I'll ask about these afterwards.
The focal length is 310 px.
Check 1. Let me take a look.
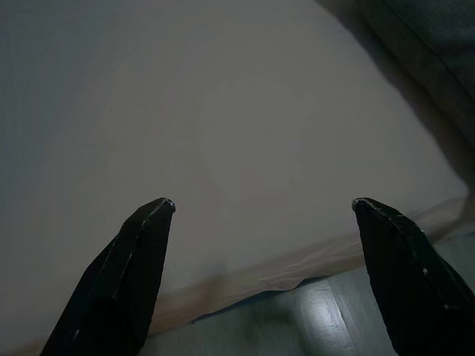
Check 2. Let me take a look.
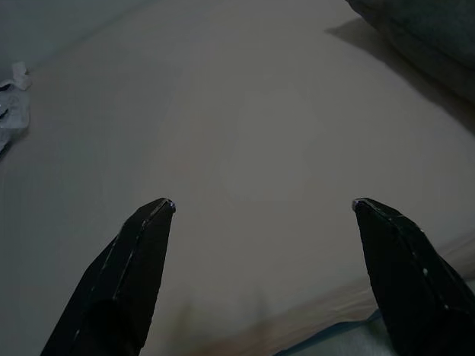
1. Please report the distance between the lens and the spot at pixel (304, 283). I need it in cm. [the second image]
33.4 centimeters
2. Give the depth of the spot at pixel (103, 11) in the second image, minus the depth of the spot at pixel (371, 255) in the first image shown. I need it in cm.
70.2 centimeters
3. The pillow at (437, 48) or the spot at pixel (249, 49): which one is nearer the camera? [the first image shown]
the pillow at (437, 48)
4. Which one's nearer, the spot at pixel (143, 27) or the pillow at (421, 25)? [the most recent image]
the pillow at (421, 25)
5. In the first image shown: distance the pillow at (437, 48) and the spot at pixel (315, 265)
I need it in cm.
26.5 centimeters
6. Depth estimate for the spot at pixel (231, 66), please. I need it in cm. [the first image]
44.2 centimeters
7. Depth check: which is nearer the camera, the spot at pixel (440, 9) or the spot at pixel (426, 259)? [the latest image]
the spot at pixel (426, 259)
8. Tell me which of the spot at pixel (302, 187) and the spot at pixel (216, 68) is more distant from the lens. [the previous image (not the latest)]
the spot at pixel (216, 68)
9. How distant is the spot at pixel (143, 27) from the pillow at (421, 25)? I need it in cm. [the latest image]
68.7 centimeters
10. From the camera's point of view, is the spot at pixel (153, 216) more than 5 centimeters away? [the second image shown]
yep
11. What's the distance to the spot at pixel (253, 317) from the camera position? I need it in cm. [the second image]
33.3 centimeters
